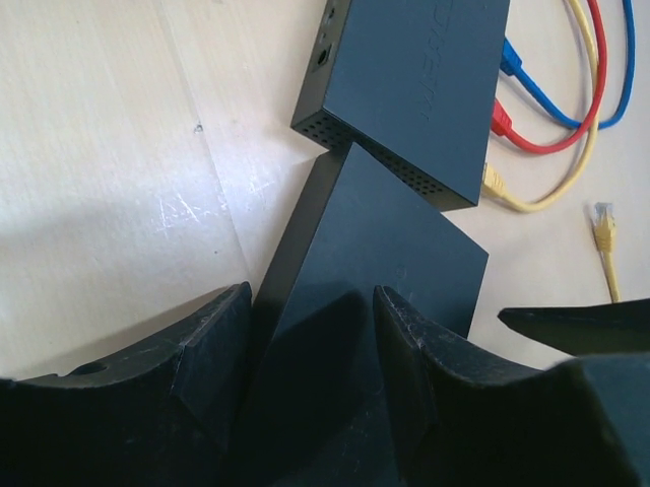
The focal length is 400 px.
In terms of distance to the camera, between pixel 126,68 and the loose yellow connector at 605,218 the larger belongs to the loose yellow connector at 605,218.
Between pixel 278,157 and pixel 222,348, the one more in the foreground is pixel 222,348.
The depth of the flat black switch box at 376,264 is 0.156 m.
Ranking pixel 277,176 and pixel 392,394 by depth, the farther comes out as pixel 277,176.
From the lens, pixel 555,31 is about 0.309 m away.
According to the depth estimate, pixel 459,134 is 0.192 m from the camera.
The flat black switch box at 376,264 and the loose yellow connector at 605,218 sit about 0.284 m from each other.
